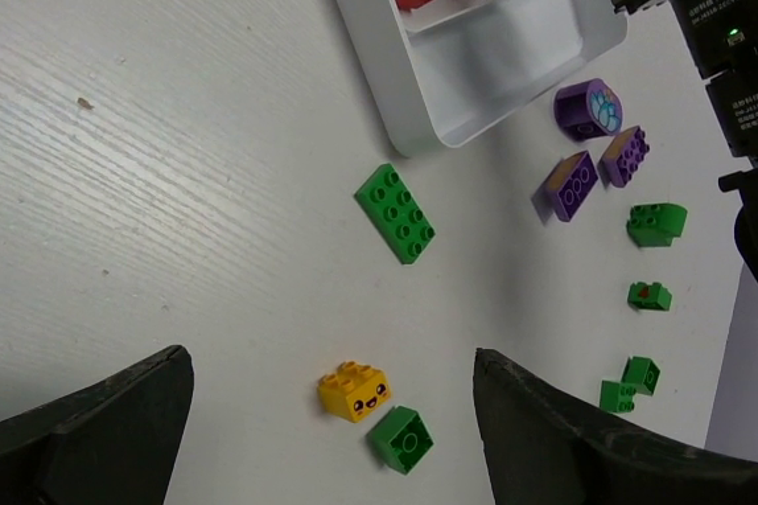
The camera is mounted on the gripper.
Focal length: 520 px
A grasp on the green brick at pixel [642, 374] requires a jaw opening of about 4.1 cm.
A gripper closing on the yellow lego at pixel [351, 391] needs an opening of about 4.3 cm.
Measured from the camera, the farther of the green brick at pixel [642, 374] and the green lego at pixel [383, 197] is the green brick.
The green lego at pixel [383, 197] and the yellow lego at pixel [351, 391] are 12.6 cm apart.
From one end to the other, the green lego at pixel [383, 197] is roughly 6.3 cm.
